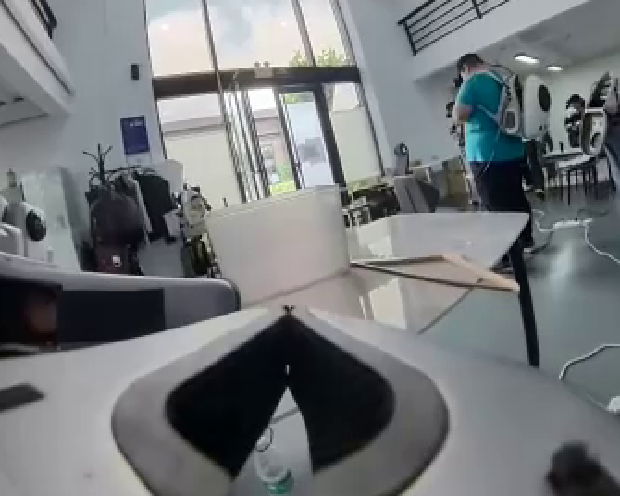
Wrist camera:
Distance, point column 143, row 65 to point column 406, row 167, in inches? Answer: Looks like 151.7 inches.
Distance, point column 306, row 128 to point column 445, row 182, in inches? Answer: Looks like 119.3 inches.
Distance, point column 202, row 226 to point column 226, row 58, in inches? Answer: Looks like 106.2 inches.
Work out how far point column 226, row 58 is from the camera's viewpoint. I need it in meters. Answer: Depth: 3.515 meters.
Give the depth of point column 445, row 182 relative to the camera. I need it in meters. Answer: 5.250 meters, roughly.
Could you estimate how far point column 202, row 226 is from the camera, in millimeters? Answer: The camera is 3137 millimeters from point column 202, row 226.
